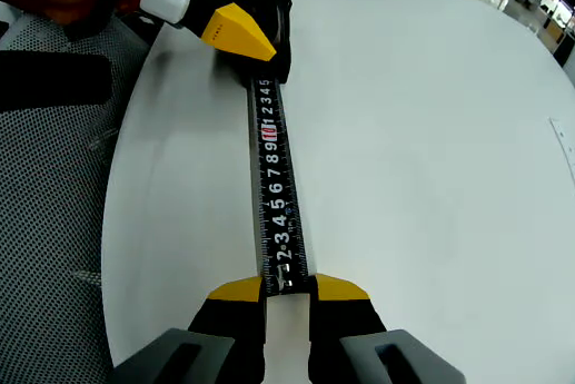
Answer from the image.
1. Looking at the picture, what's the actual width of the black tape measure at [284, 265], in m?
around 0.02 meters
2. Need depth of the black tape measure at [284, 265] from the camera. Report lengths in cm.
around 11 centimeters
